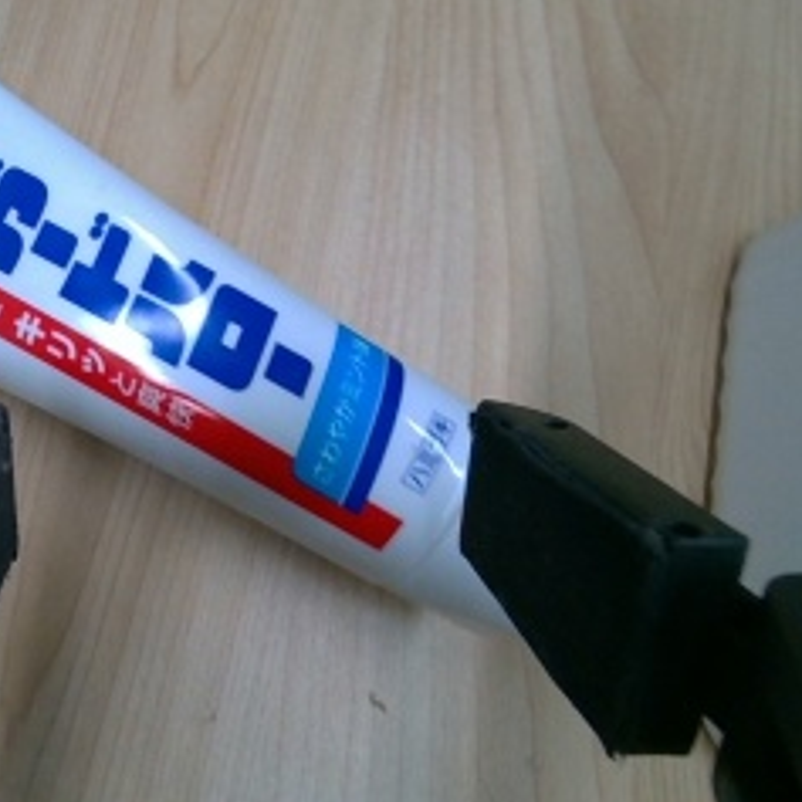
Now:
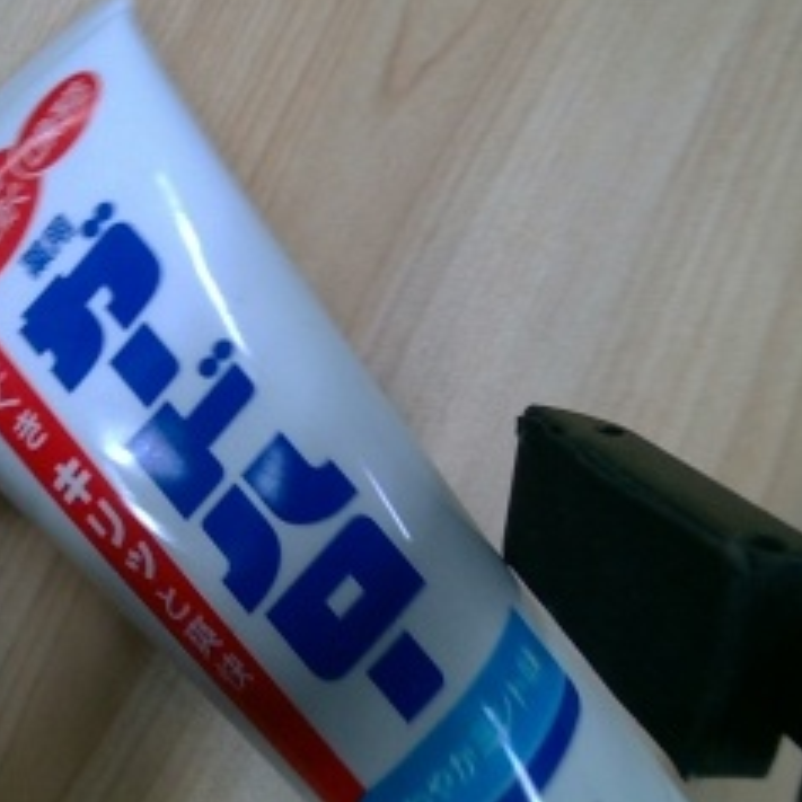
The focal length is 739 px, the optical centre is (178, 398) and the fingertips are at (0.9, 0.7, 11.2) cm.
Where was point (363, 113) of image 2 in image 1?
[166, 100]
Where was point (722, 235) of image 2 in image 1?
[423, 138]
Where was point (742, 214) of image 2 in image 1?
[432, 123]
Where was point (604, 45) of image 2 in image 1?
[310, 38]
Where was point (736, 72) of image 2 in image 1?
[397, 42]
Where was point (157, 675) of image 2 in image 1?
[125, 494]
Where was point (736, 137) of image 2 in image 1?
[411, 78]
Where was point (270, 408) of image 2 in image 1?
[144, 242]
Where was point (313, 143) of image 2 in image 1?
[138, 124]
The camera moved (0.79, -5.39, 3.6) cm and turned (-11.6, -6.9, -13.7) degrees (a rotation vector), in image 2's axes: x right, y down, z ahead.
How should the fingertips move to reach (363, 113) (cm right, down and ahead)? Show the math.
In image 1: (166, 100)
Lens distortion: small
Without the rotation = (166, 100) rotated by (11.6, 6.9, 13.7) degrees = (358, -78)
Parallax in y = -78 − 113 = -191 px
Pixels from centre = -78 − 398 = -476 px
Depth = (focal length × move down − pixels from centre × move ahead) ÷ parallax = (739 × (-5.39) − (-476) × 3.6) ÷ (-191) = (-3983.21 − (-1713.6)) ÷ (-191) = -2269.61 ÷ (-191) = 11.9 cm
Right of the camera = (x − centre x) × depth ÷ focal length = (363 − 178) × 11.9 ÷ 739 = 3.0 cm
Down from the camera = (y − centre y) × depth ÷ focal length = (113 − 398) × 11.9 ÷ 739 = -4.6 cm
From the fingertips = (right, down, depth) − fingertips = (3.0, -4.6, 11.9) − (0.9, 0.7, 11.2) = (2.1, -5.3, 0.7) cm
Would the fingertips close on that exact spot? no
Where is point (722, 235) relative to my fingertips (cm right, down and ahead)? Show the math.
In image 1: (423, 138)
Lens distortion: small
Without the rotation = (423, 138) rotated by (11.6, 6.9, 13.7) degrees = (639, 25)
Parallax in y = 25 − 235 = -210 px
Pixels from centre = 25 − 398 = -373 px
Depth = (focal length × move down − pixels from centre × move ahead) ÷ parallax = (739 × (-5.39) − (-373) × 3.6) ÷ (-210) = (-3983.21 − (-1342.8)) ÷ (-210) = -2640.41 ÷ (-210) = 12.6 cm
Right of the camera = (x − centre x) × depth ÷ focal length = (722 − 178) × 12.6 ÷ 739 = 9.3 cm
Down from the camera = (y − centre y) × depth ÷ focal length = (235 − 398) × 12.6 ÷ 739 = -2.8 cm
From the fingertips = (right, down, depth) − fingertips = (9.3, -2.8, 12.6) − (0.9, 0.7, 11.2) = (8.4, -3.5, 1.4) cm
Would the fingertips close on that exact spot? no
